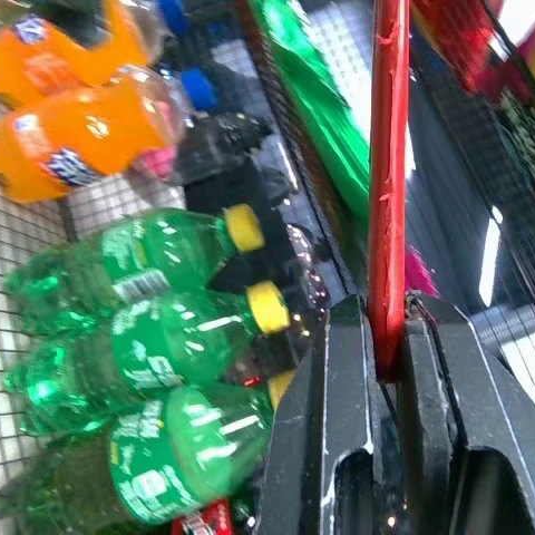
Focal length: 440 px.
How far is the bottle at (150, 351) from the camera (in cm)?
26.2
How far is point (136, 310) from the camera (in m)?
0.269
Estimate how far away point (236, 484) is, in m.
0.245
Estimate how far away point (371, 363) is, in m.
0.073
